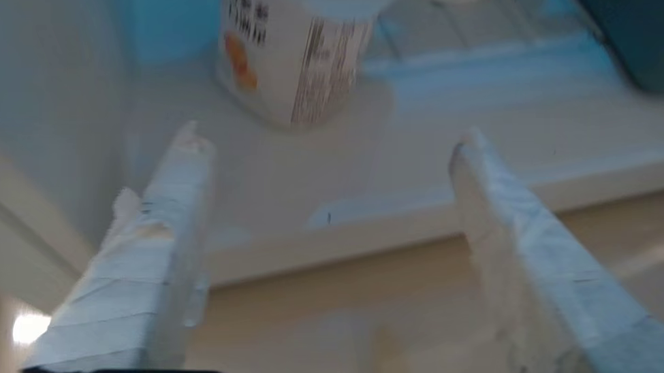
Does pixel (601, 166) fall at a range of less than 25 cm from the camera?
Yes
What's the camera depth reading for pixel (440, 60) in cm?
17.9 cm
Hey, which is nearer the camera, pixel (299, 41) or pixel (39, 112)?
Pixel (39, 112)
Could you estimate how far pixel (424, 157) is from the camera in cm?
15.8 cm
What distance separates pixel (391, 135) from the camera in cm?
16.1 cm
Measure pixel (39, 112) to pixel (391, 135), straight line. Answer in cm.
10.9 cm
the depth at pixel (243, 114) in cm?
15.6 cm
